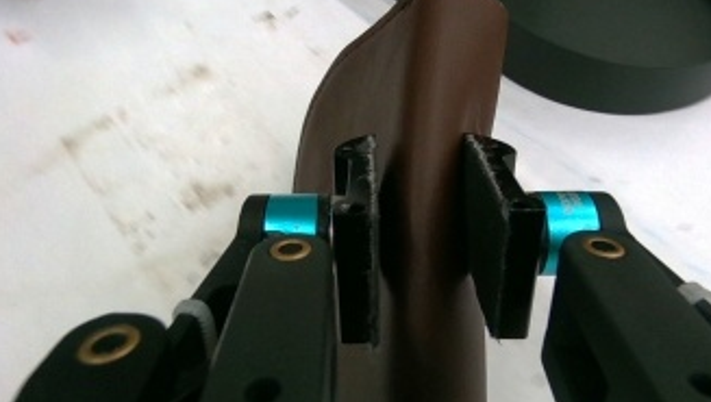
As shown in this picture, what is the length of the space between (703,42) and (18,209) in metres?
0.325

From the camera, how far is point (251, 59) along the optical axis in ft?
0.799

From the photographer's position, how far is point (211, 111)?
22.6 cm

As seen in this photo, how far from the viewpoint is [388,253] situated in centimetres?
10.4

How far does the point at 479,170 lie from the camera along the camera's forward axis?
3.72 inches

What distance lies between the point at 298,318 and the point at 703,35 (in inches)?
10.48

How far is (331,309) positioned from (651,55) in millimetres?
233

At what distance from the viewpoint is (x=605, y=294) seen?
0.064m

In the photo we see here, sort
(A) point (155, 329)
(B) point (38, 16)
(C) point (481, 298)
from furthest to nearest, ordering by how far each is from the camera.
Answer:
(B) point (38, 16), (C) point (481, 298), (A) point (155, 329)

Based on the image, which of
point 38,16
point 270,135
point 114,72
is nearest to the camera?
point 270,135

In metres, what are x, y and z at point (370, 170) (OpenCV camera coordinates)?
(0.003, -0.006, 0.096)

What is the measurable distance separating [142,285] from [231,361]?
0.465 ft

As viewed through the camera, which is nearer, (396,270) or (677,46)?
(396,270)

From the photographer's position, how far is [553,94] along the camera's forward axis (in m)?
0.213

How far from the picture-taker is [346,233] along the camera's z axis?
8.3 centimetres

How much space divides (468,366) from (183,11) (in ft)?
0.827

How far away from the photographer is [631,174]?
0.189m

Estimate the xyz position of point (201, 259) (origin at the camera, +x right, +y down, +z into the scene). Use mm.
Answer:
(-59, 22, 184)

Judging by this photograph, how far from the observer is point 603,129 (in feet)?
0.666

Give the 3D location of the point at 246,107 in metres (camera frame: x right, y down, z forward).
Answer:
(-0.051, -0.044, 0.226)

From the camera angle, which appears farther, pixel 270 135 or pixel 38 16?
pixel 38 16

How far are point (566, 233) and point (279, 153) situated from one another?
5.84 inches
